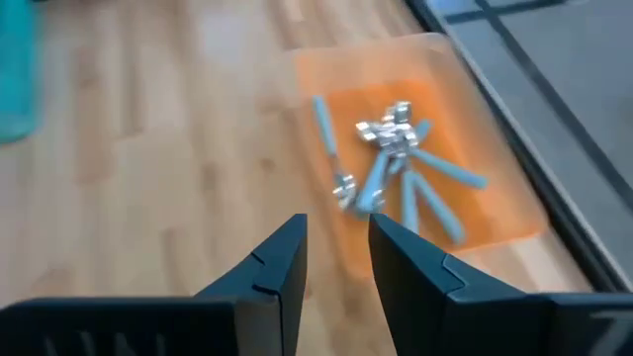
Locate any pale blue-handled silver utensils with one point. column 397, row 169
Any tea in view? No.
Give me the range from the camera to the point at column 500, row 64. 160.3 cm.
